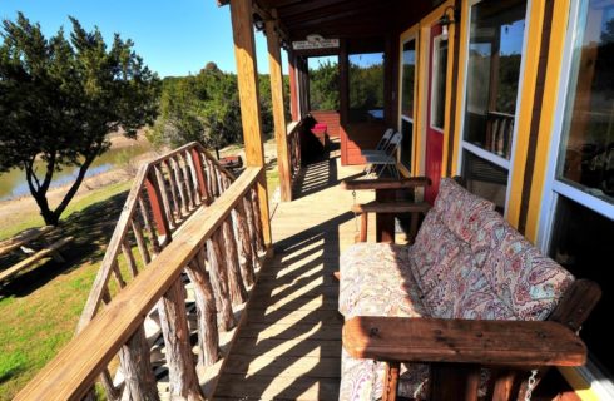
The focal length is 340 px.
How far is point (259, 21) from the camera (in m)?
4.39
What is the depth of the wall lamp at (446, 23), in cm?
279.9
